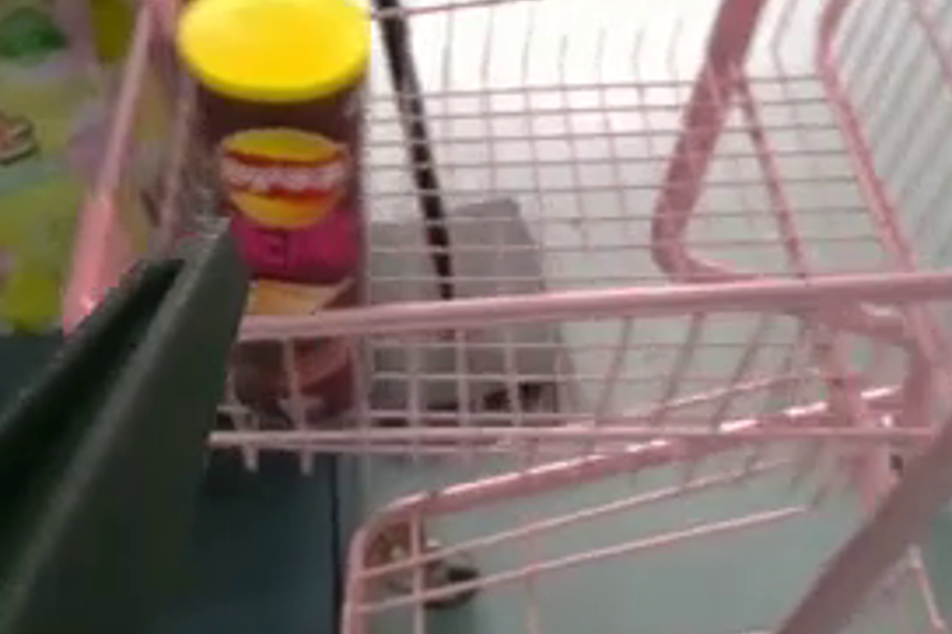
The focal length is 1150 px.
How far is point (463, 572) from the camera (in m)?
1.098
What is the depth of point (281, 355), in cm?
49.8
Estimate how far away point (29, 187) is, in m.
0.652
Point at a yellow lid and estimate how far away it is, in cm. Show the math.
Position in the image: (271, 36)
Edge pixels: (176, 42), (369, 42)
Size in the image = 369 - 176 = 193 px
Actual size ~ 6.7 cm
Distance = focal length * actual size / size in the image = 1150 * 6.7 / 193 = 39.9 cm
